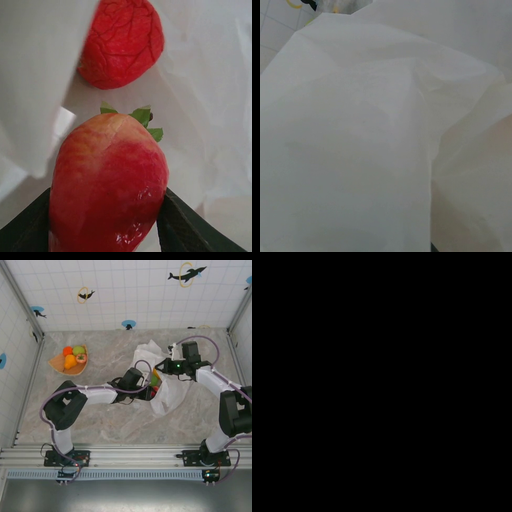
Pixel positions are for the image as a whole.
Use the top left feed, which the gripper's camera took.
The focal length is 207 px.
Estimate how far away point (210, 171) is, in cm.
24.7
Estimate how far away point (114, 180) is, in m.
0.07
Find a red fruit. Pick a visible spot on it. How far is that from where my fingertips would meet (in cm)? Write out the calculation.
Where the fingertips would meet: pixel (107, 198), depth ≈ 9.6 cm
Red fruit: pixel (107, 184), depth ≈ 7.3 cm
Forward = object depth - fingertip depth = 7.3 - 9.6 = -2.3 cm
Right of the fingertips ≈ 0.0 cm
Down from the fingertips ≈ -1.3 cm
Straight-line distance = sqrt(forward^2 + right^2 + down^2) = sqrt((-2.3)^2 + 0.0^2 + (-1.3)^2) = 2.6 cm
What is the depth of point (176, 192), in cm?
20.4
